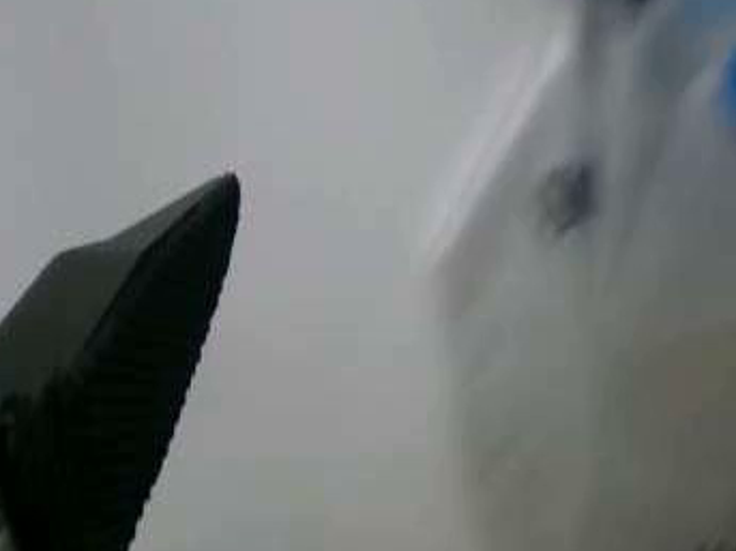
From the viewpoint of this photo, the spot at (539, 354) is 406mm away.
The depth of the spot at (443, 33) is 392mm.
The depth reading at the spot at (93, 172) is 365mm.
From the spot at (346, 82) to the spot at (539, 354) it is 162mm.
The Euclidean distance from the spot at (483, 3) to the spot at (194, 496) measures 258mm.
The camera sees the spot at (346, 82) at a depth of 385mm.
